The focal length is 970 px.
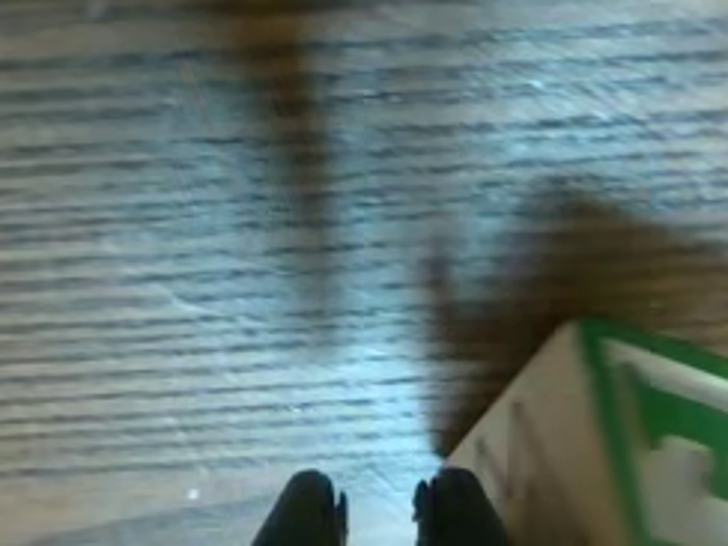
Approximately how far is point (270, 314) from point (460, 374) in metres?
0.02

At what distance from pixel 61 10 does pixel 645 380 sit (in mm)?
66

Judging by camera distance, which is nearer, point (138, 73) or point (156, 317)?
point (138, 73)

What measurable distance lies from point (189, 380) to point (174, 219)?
0.02 m

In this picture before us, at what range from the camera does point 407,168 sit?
3.51 inches

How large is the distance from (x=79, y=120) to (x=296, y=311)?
0.03 metres

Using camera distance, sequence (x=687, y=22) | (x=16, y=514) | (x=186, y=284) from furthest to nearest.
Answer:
1. (x=16, y=514)
2. (x=186, y=284)
3. (x=687, y=22)

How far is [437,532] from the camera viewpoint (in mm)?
82

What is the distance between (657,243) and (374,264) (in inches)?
1.10

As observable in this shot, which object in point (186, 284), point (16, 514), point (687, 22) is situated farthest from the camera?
point (16, 514)

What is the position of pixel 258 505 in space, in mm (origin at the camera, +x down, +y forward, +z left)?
(29, 126, 13)

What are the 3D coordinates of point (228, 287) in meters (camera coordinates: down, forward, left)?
(0.001, 0.099, 0.014)

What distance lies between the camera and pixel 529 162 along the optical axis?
0.09 meters

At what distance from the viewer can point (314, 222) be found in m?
0.09

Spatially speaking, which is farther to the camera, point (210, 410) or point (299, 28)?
point (210, 410)

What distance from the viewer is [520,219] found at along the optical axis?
93mm

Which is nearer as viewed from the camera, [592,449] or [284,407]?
[592,449]

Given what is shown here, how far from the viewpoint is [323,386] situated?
11.0 centimetres

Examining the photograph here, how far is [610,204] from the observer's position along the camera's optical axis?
0.302ft

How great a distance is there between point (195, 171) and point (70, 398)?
0.04m

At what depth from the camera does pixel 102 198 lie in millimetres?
91

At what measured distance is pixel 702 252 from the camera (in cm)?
9.6

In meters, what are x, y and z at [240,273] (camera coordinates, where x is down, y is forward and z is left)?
(0.000, 0.098, 0.012)
